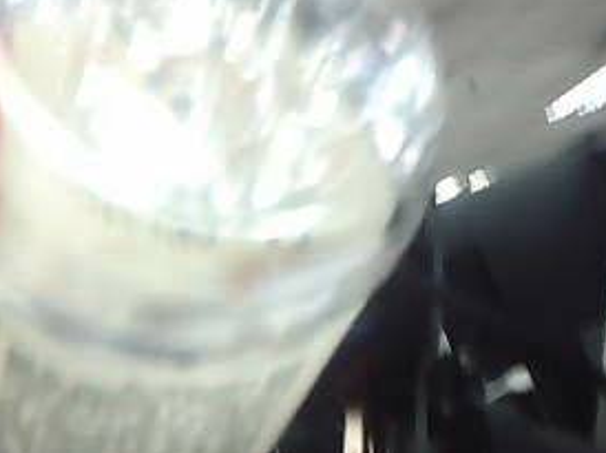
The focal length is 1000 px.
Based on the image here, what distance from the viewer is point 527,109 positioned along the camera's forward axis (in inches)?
197.42

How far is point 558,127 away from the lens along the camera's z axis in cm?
545.7

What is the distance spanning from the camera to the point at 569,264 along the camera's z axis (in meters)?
1.20

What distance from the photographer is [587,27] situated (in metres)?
4.27

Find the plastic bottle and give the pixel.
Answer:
(153,246)

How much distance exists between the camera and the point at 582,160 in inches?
49.59

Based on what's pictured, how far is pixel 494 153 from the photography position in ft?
18.02
